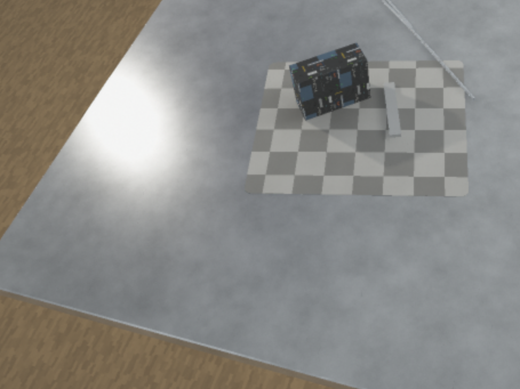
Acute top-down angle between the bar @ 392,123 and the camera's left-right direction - 89°
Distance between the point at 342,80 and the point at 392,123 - 4.0 inches
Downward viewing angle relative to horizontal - 54°
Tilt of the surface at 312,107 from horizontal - 90°
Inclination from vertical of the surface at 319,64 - 90°
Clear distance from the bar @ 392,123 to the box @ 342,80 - 0.9 inches
